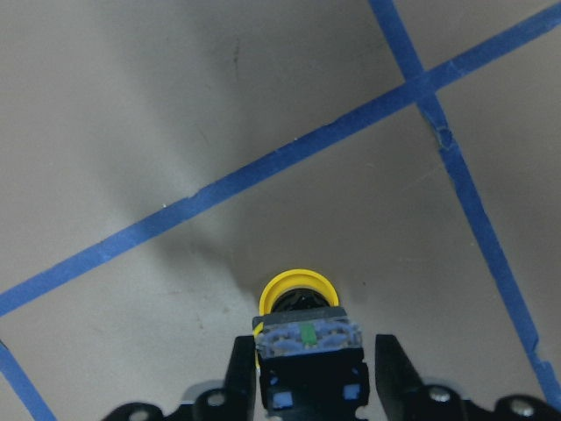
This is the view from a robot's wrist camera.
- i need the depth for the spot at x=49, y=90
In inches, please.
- About 7 inches.
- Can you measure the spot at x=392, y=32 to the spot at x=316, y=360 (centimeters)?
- About 15 centimeters.
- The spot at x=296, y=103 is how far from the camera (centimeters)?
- Maybe 19 centimeters.
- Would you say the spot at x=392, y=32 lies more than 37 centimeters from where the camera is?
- nope
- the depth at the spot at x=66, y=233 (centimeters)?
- Looks like 19 centimeters.
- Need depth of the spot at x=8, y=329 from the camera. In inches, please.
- Maybe 8 inches.
